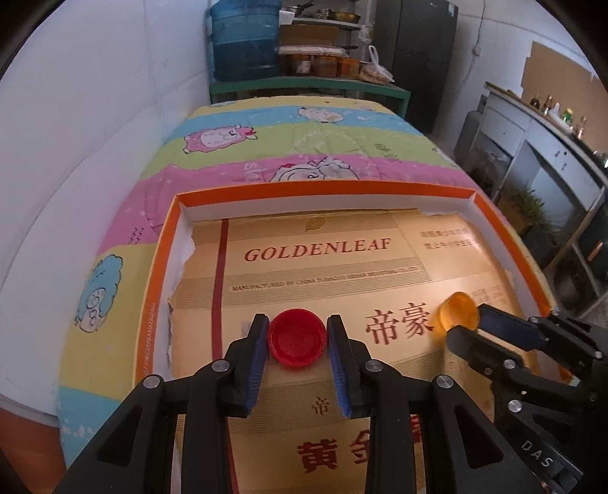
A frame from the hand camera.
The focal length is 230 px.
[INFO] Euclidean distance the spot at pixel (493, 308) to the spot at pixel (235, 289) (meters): 0.176
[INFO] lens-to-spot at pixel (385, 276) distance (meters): 0.159
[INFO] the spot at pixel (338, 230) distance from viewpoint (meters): 0.187
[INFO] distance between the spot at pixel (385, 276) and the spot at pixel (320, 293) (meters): 0.049
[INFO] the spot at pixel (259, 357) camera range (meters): 0.095
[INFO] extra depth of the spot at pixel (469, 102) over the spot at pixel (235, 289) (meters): 1.106
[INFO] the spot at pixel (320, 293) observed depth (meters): 0.148
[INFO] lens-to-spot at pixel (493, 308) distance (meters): 0.117
